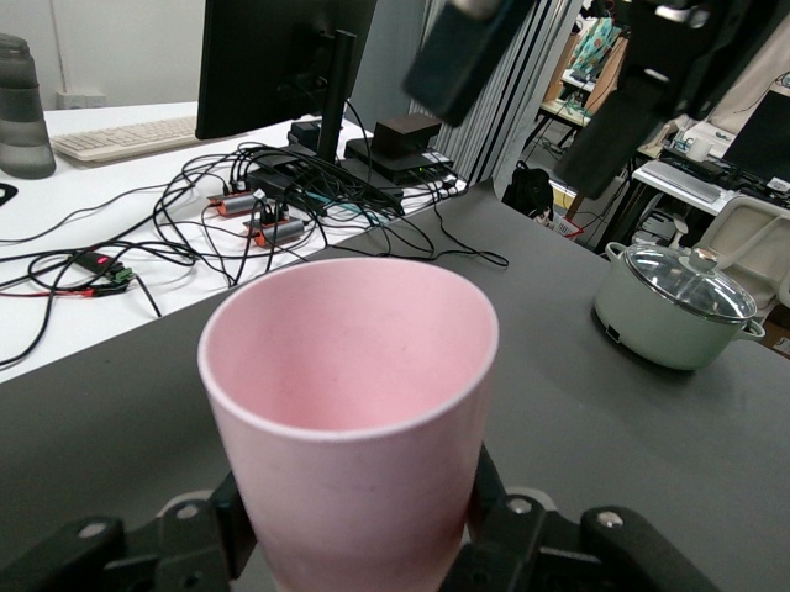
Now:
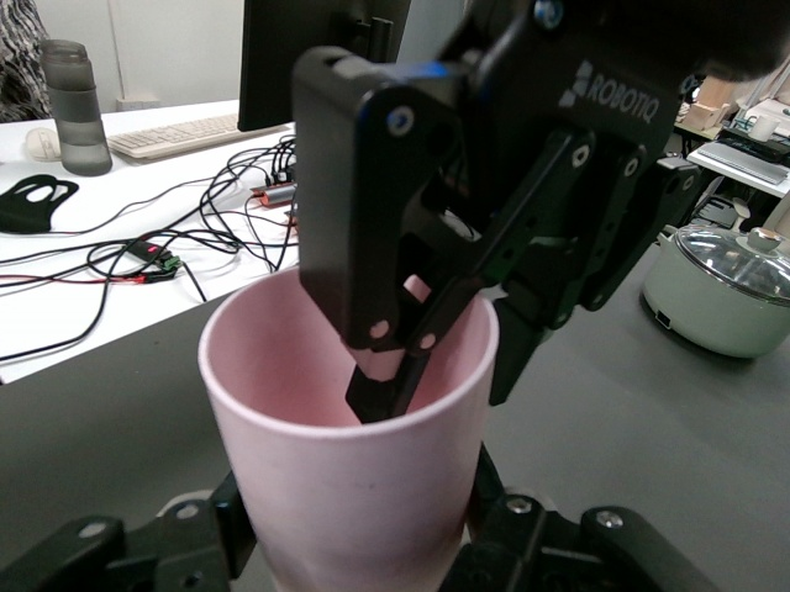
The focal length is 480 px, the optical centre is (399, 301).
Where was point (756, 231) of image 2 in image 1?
[696, 251]
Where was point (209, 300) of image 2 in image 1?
[164, 315]
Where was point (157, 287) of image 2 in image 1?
[107, 302]
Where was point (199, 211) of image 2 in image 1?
[152, 220]
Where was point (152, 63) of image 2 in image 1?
[98, 56]
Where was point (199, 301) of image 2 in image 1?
[153, 316]
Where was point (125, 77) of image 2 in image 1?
[67, 69]
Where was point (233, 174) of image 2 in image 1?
[189, 181]
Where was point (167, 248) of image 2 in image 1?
[118, 259]
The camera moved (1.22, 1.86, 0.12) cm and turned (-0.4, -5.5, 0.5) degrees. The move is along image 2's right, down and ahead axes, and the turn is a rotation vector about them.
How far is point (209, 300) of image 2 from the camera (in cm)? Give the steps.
Same point in image 1: (164, 315)
Lens distortion: small
Without the rotation = (164, 315) rotated by (0.4, 5.5, -0.5) degrees = (219, 313)
Disparity in y = 313 - 300 = 13 px
Pixels from centre = 313 - 301 = 12 px
Depth = (focal length * move down - pixels from centre * move ahead) / disparity = (480 * 1.86 - 12 * 0.12) / 13 = (892.8 - 1.44) / 13 = 891.36 / 13 = 68.6 cm
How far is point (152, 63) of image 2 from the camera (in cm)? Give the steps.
Same point in image 1: (98, 56)
Lens distortion: small
Without the rotation = (98, 56) rotated by (0.4, 5.5, -0.5) degrees = (156, 67)
Disparity in x = 156 - 152 = 4 px, too small to triangulate
Depth by eye ≈ 207.4 cm
